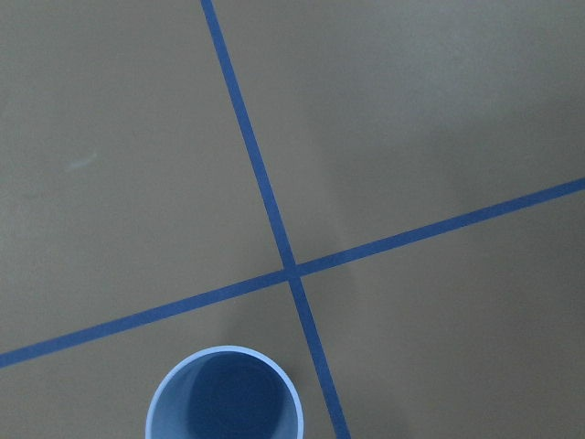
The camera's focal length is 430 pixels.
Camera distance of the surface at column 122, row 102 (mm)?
378 mm.
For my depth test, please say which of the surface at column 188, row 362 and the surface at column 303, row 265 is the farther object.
the surface at column 303, row 265
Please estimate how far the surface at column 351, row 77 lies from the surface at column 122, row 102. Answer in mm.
I get 207 mm.
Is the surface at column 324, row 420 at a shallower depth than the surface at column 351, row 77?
yes
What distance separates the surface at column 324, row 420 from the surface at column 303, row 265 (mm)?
Looks like 117 mm.
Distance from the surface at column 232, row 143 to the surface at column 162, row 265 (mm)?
Looks like 120 mm.
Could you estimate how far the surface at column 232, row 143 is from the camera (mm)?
The camera is 371 mm from the surface at column 232, row 143.
